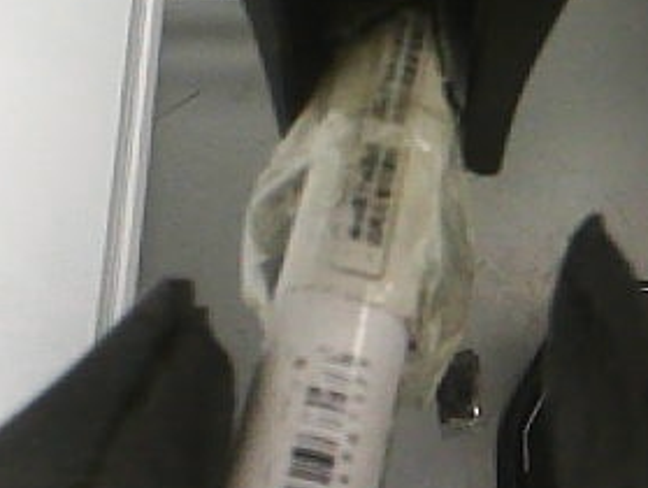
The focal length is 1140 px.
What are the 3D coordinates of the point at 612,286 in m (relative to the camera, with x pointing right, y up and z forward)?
(0.028, -0.004, 0.110)

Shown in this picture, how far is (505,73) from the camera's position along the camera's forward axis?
0.13 meters

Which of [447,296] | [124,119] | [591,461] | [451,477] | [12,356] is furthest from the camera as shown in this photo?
[451,477]

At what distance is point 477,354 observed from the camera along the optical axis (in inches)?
44.36

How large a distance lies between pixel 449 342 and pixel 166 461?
0.142 ft

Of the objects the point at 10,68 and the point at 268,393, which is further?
the point at 10,68

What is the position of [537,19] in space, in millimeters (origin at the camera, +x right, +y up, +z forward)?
(24, 25, 126)

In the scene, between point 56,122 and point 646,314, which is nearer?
point 646,314

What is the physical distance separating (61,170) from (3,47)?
52 millimetres

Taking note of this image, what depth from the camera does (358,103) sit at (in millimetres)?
130

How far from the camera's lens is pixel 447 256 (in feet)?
0.42

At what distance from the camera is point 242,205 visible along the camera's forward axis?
1.18 meters

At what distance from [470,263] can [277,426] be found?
0.138 ft

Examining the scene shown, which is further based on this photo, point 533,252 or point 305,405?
point 533,252

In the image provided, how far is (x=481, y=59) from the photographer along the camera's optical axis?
0.13 m

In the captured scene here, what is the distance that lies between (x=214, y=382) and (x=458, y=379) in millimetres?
1016

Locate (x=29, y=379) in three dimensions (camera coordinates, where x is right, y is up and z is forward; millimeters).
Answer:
(-106, -48, 431)

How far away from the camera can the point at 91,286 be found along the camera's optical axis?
0.46 metres

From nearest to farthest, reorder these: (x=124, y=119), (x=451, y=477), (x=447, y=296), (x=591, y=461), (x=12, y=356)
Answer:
(x=591, y=461) → (x=447, y=296) → (x=12, y=356) → (x=124, y=119) → (x=451, y=477)

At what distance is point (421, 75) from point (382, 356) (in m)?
0.04

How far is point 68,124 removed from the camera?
0.46 m

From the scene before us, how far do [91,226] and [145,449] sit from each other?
1.231 feet

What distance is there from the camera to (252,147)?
1194 mm
